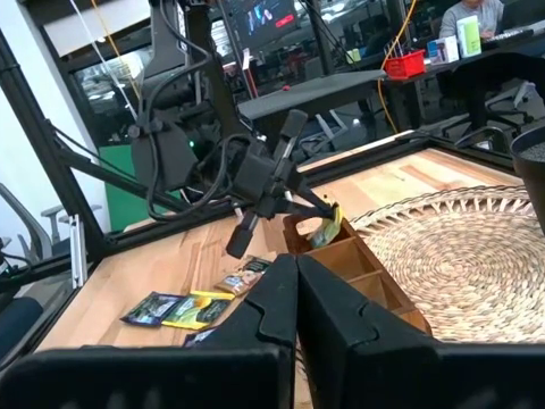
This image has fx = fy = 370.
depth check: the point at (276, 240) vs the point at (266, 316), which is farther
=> the point at (276, 240)
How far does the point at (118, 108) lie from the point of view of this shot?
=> 396 centimetres
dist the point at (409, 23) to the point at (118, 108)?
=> 298 centimetres
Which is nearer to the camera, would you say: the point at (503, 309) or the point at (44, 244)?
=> the point at (503, 309)
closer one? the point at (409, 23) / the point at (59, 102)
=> the point at (409, 23)
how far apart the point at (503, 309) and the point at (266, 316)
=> 32 centimetres
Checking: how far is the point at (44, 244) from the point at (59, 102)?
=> 142 centimetres
